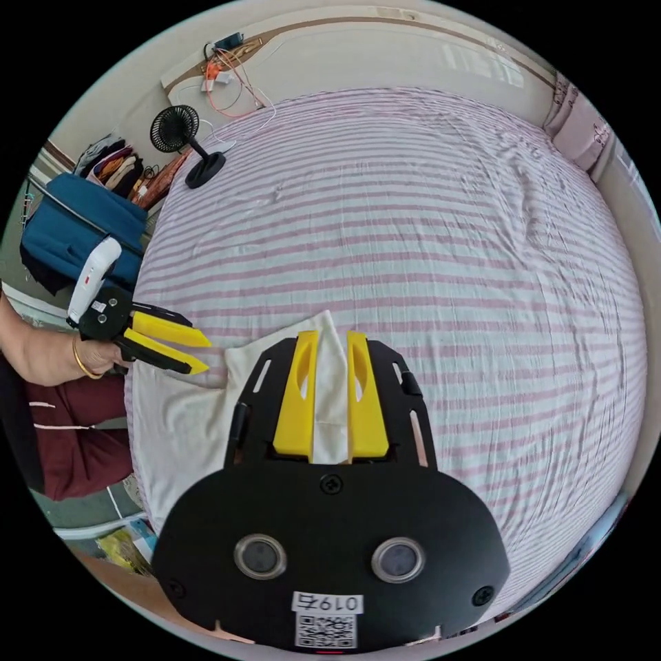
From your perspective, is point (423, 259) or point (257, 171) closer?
point (423, 259)

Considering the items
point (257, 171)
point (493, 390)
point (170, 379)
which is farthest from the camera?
point (257, 171)

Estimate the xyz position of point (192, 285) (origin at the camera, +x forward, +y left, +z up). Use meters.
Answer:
(0.348, 0.307, 0.107)

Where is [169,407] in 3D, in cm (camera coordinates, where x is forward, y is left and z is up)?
(30.5, 35.1, -15.7)

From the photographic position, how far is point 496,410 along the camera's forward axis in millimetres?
200

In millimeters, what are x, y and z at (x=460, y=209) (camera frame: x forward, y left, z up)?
(261, -234, 227)

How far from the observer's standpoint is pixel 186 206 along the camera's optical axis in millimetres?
426

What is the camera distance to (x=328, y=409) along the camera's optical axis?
251 mm

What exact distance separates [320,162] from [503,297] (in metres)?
0.46

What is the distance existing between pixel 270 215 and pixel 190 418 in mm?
433

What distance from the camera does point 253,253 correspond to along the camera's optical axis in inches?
12.77

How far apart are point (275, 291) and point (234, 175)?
0.44 m

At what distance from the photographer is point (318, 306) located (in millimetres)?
283

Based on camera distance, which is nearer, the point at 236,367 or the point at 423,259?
the point at 423,259

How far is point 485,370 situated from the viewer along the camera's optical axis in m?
0.21

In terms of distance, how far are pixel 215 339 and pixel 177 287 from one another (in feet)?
0.68

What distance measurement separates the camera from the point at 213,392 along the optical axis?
0.29 metres

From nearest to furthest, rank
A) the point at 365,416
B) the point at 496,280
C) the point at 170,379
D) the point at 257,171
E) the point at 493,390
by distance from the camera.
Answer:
the point at 365,416, the point at 493,390, the point at 496,280, the point at 170,379, the point at 257,171

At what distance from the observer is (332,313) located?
0.28 meters

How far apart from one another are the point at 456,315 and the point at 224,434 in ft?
1.35

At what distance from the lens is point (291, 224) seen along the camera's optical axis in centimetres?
31.6

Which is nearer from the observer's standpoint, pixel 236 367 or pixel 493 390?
pixel 493 390

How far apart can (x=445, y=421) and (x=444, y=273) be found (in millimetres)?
210
